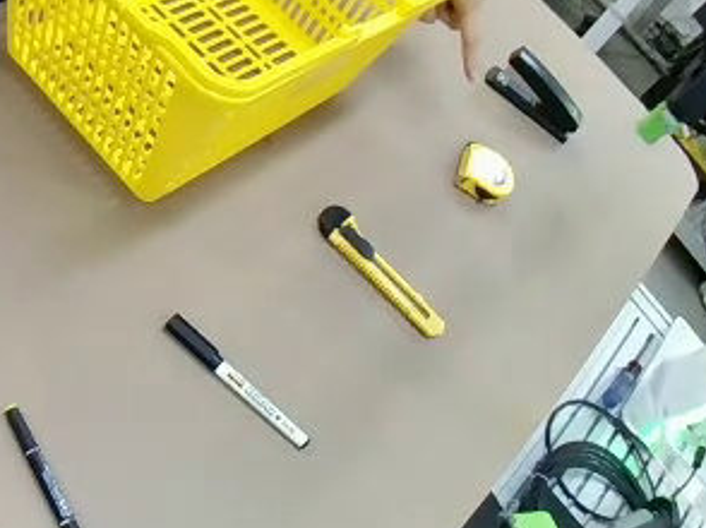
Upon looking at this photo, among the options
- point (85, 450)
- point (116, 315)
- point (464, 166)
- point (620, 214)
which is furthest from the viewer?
point (620, 214)

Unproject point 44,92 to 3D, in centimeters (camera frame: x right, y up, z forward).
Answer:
(-25.1, 14.5, 67.5)

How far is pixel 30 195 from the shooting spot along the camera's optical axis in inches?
24.51

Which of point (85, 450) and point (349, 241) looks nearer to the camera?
point (85, 450)

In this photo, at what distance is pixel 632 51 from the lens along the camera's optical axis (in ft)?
10.200

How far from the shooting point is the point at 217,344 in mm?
643

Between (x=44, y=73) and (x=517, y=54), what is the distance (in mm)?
541

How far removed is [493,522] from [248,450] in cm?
36.3

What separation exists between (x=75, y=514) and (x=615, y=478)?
666mm

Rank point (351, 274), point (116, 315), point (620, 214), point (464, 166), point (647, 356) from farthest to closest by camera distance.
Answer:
point (647, 356)
point (620, 214)
point (464, 166)
point (351, 274)
point (116, 315)

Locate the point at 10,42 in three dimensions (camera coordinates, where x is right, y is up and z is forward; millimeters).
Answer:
(-272, 184, 648)

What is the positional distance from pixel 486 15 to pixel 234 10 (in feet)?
1.233

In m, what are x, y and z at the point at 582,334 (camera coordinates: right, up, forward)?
(0.233, -0.069, 0.857)

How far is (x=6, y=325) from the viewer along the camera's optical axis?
1.850 feet

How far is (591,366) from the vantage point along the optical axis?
1086 mm

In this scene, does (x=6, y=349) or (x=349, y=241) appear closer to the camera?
(x=6, y=349)

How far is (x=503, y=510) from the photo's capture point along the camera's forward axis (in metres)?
0.891

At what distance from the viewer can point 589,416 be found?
104.4cm

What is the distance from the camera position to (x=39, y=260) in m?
0.601

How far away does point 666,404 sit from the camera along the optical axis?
3.320ft

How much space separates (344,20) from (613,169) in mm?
409

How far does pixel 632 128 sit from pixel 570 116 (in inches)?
7.36

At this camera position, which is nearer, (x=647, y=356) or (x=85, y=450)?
(x=85, y=450)
